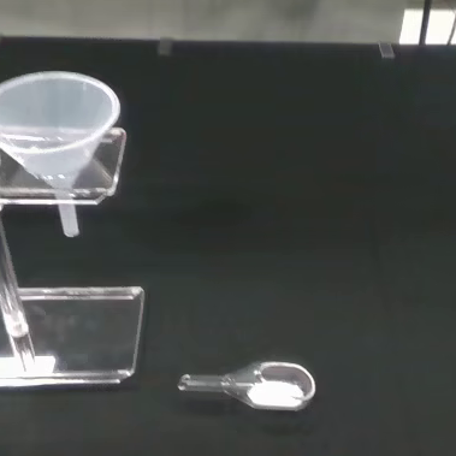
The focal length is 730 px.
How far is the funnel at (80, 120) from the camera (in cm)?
48.5
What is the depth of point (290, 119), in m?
0.89
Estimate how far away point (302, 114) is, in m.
0.90
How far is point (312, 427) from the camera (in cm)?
56.0
